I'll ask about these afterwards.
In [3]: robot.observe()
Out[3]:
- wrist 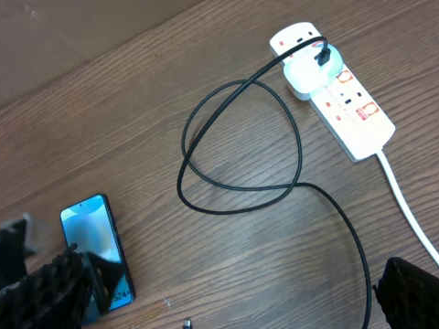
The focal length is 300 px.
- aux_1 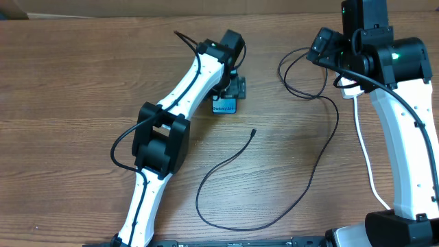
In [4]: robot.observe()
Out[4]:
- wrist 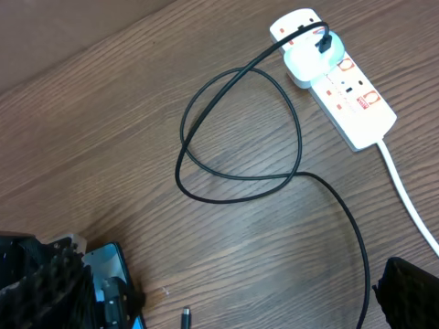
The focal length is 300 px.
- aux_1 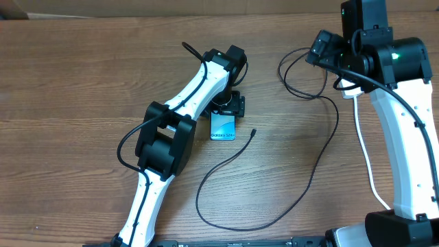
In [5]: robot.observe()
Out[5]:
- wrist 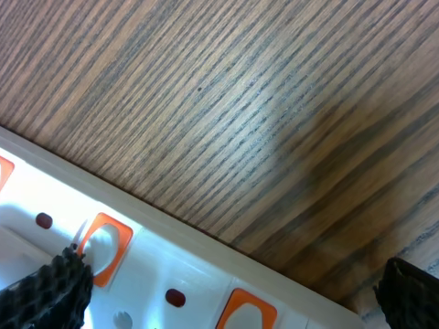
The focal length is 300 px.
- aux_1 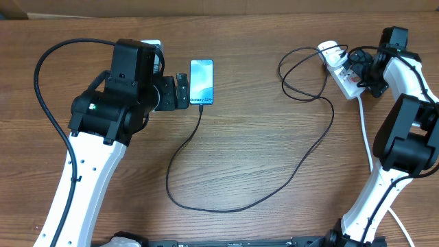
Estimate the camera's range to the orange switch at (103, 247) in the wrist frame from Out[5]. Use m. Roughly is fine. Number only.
0.10
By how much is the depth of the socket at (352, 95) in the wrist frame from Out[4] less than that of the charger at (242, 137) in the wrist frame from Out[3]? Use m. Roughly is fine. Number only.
0.06
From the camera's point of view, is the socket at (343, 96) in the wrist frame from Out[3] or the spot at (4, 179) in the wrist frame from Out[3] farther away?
spot at (4, 179) in the wrist frame from Out[3]
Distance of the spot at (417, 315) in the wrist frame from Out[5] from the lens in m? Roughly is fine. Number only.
0.08
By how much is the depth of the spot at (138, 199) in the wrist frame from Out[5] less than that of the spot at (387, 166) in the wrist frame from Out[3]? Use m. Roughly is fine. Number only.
0.23
